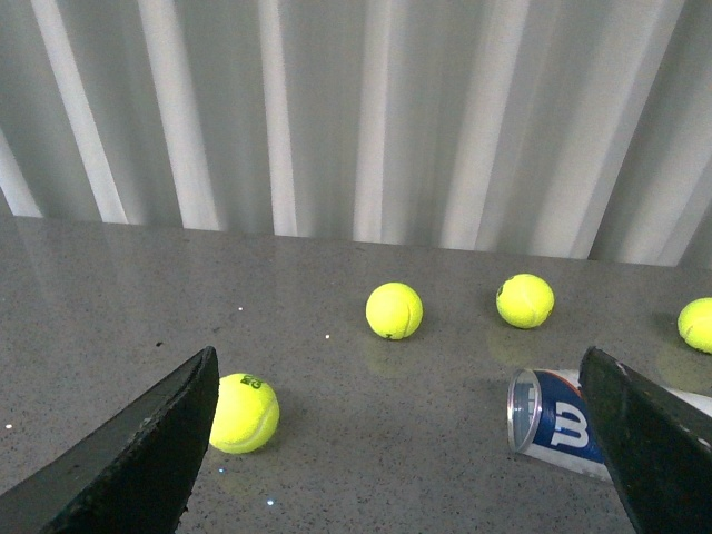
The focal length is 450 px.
Q: how far away is the can from the camera in this shot
(in centimetres)
A: 36.7
Q: The can, relative to the gripper: left side or right side?
A: right
Q: State the up/down offset of the can from the gripper's pointing line in the tool frame. (in centimetres)
A: 21.6 down
